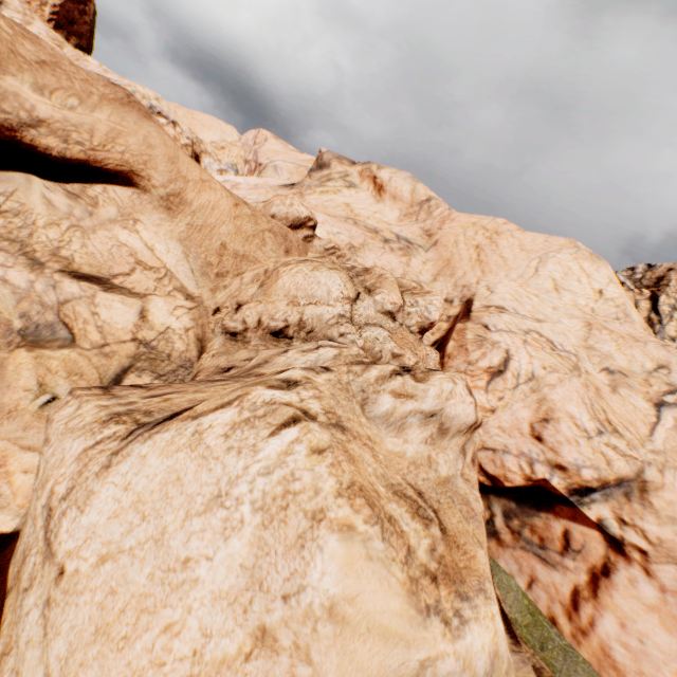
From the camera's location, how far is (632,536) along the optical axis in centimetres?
1143

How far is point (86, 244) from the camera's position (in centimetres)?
1015

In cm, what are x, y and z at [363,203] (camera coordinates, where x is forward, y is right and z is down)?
(3139, 231, -1251)

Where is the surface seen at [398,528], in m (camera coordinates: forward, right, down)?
(3.61, 0.64, 2.03)

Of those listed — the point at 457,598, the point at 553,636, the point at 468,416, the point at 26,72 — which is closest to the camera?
the point at 457,598

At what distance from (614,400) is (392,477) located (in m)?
13.8

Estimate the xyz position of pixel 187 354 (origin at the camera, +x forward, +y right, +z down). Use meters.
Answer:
(10.94, -4.87, 0.53)

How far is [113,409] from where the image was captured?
5.79 metres

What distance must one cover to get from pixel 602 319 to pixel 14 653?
22.5m

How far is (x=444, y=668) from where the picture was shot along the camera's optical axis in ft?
10.3

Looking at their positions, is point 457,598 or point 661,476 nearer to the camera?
point 457,598

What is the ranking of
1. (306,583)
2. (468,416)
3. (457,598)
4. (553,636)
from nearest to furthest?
1. (306,583)
2. (457,598)
3. (468,416)
4. (553,636)

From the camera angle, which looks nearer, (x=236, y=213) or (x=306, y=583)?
(x=306, y=583)

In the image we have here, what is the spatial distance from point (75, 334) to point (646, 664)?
760 inches

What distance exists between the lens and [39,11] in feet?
167

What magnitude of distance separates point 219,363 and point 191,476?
7.17 metres

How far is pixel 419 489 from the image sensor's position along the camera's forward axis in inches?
189

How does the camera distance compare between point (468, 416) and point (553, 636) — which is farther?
point (553, 636)

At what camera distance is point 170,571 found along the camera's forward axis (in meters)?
3.39

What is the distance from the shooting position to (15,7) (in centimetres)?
3447

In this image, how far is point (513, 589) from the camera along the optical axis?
1338cm

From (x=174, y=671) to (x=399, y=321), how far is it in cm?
1160

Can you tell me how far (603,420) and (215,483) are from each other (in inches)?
589
